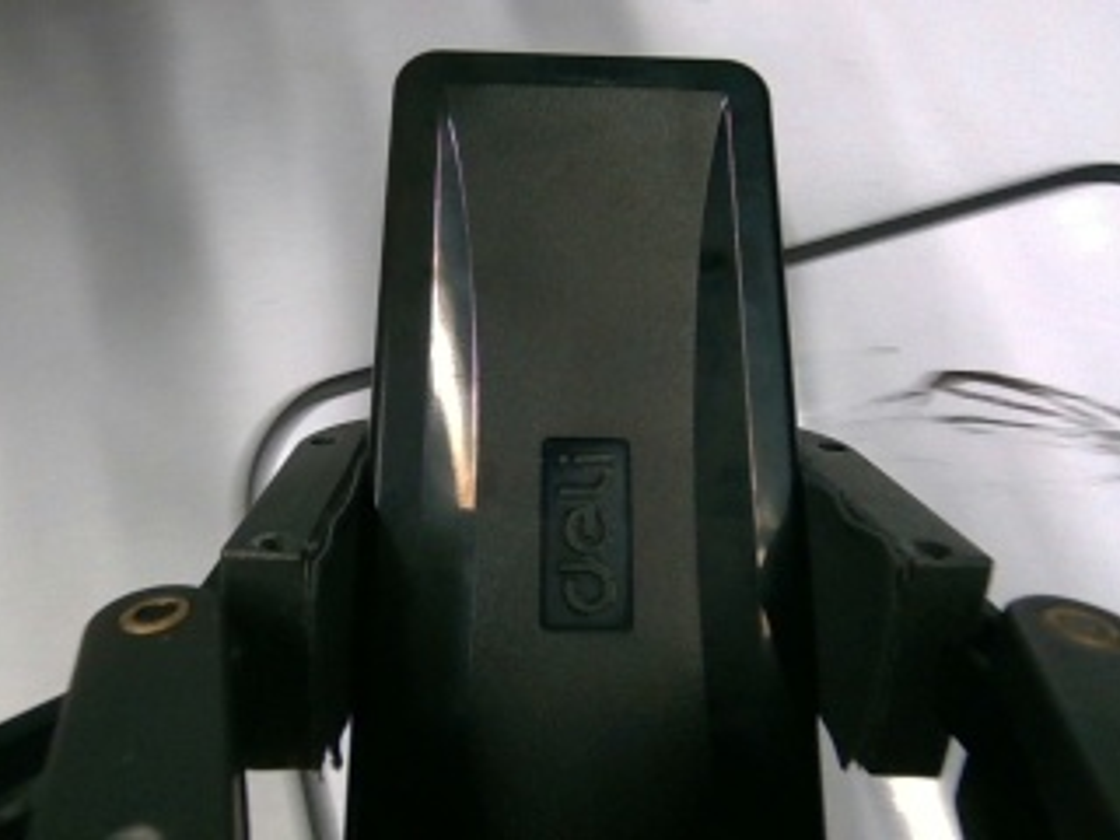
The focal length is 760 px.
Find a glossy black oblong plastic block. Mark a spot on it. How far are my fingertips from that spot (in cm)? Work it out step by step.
Where the fingertips would meet: pixel (548, 463), depth ≈ 11.2 cm
Glossy black oblong plastic block: pixel (579, 708), depth ≈ 7.2 cm
Forward = object depth - fingertip depth = 7.2 - 11.2 = -4.0 cm
Right of the fingertips ≈ 0.0 cm
Down from the fingertips ≈ 2.1 cm
Total distance = sqrt(forward^2 + right^2 + down^2) = sqrt((-4.0)^2 + 0.0^2 + 2.1^2) = 4.5 cm
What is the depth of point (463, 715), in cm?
7.2
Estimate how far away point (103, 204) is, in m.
0.131
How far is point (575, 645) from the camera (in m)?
0.073
